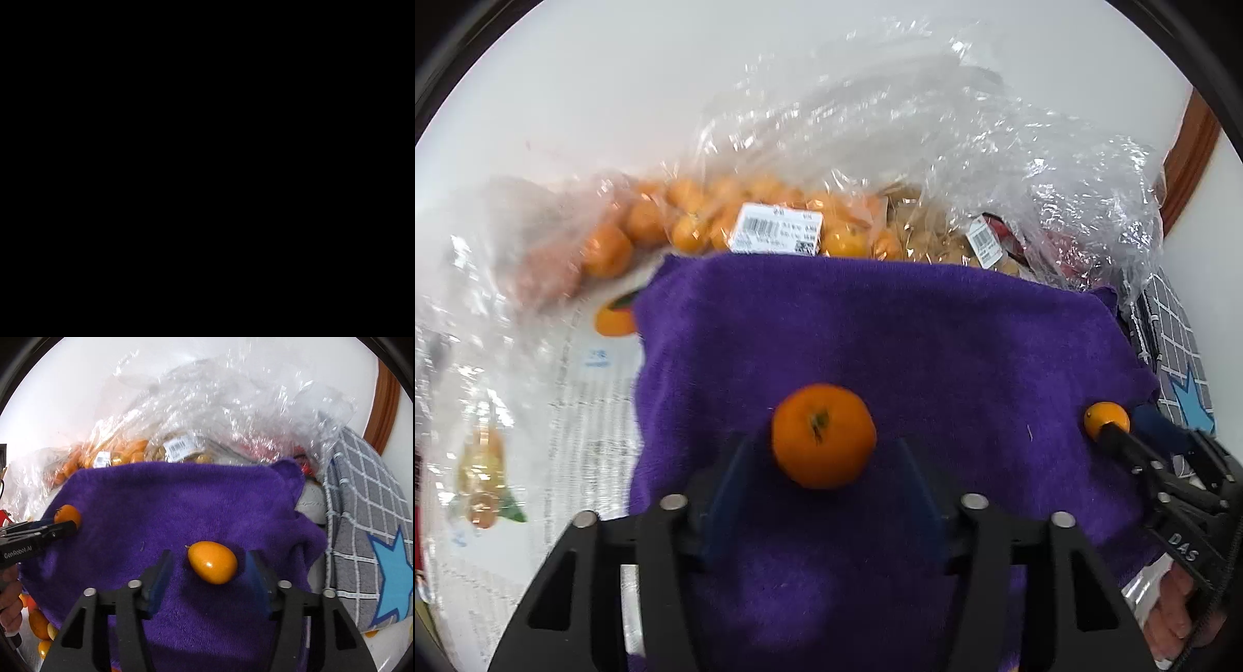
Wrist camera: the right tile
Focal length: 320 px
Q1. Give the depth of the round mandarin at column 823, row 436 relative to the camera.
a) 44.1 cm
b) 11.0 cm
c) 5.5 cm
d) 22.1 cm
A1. b

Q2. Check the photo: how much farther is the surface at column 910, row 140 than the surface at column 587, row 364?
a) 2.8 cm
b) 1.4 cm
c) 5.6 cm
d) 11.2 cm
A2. c

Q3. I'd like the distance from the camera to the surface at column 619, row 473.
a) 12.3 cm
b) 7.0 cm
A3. a

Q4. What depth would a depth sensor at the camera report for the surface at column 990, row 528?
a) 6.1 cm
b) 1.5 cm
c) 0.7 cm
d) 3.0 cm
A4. a

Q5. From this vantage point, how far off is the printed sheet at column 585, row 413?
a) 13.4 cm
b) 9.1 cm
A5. a

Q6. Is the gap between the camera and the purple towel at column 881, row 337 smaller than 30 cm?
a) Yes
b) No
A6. a

